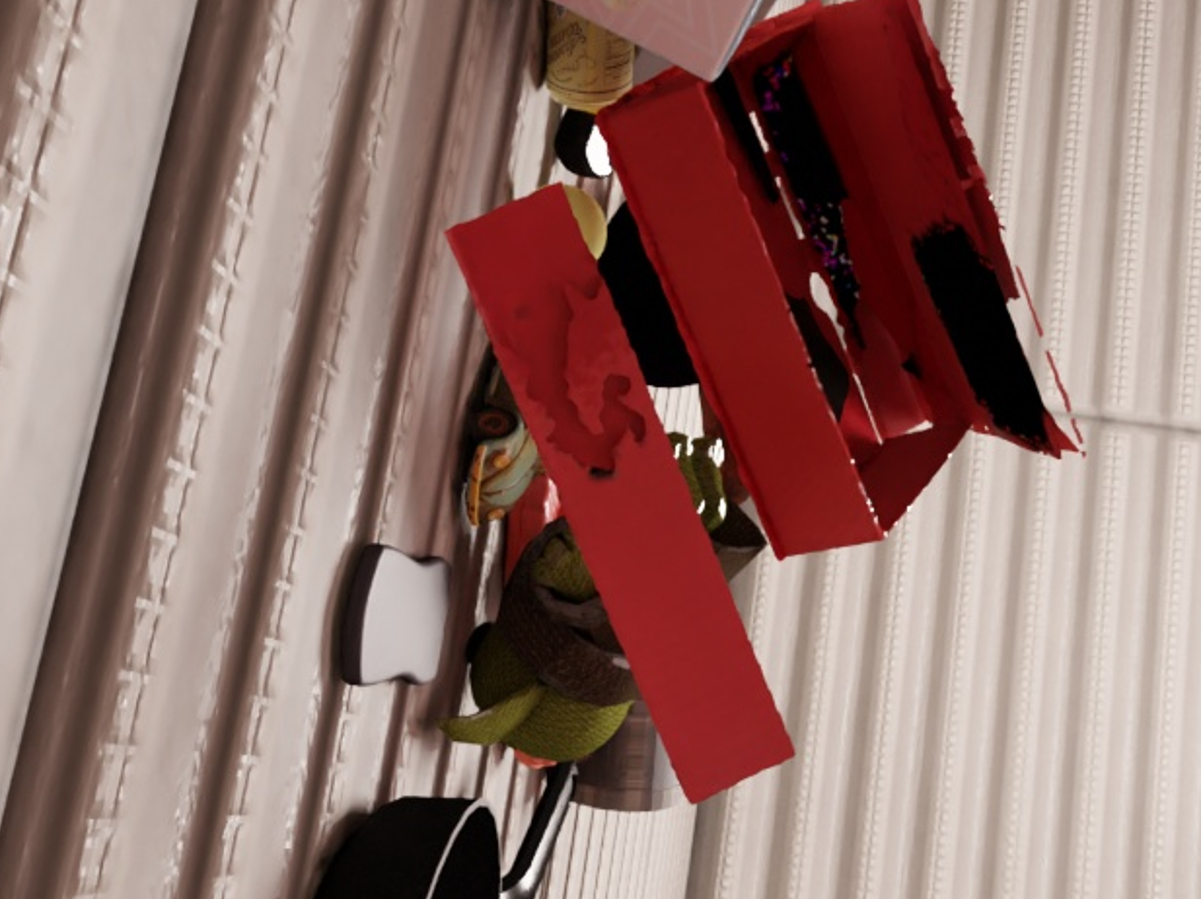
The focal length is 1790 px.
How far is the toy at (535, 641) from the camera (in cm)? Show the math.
Endpoints: (718, 440), (476, 747)
Physical span ≈ 16.6 cm
Apparent span = √((718 - 476)² + (747 - 440)²) = 391 px
Depth = focal length · physical span / apparent span = 1790 · 16.6 / 391 = 76.0 cm
